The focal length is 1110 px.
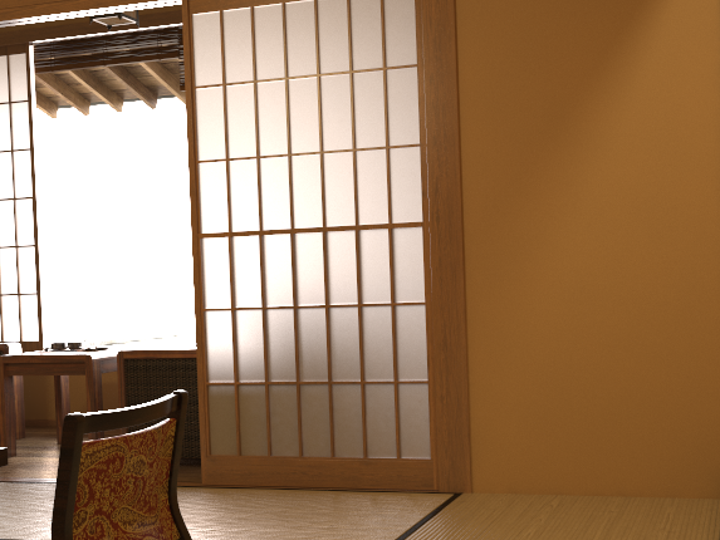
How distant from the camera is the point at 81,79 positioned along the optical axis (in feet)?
26.1

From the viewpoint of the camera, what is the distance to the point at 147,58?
21.3 ft

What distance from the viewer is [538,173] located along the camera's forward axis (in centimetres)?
399

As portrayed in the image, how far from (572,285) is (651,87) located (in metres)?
0.74

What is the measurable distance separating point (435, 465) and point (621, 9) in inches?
69.6

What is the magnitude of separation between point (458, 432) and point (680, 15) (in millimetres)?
1661

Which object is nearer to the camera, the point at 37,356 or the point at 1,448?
the point at 1,448

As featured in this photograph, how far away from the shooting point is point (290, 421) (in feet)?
21.9

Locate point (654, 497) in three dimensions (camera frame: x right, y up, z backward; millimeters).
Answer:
(1028, -797, -3845)

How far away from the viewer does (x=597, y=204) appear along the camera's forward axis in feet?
12.9

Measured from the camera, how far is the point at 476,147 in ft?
13.3

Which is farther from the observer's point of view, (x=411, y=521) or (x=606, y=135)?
(x=606, y=135)

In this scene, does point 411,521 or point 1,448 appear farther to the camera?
point 411,521

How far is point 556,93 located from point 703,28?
536 mm

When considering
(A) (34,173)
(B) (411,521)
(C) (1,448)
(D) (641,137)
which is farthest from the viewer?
(A) (34,173)

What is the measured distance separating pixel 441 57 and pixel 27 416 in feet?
12.6

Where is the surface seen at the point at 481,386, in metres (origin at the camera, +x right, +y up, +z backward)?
(0.45, -0.43, -4.06)

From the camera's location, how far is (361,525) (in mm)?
3594

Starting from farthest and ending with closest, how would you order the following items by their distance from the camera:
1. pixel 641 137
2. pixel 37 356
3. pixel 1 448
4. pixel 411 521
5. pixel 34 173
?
pixel 34 173 > pixel 37 356 > pixel 641 137 > pixel 411 521 > pixel 1 448

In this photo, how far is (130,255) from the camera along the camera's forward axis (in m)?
13.4

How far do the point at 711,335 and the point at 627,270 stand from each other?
14.3 inches

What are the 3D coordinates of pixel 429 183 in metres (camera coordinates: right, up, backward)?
(0.25, 0.32, -4.11)

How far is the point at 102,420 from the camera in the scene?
236 cm
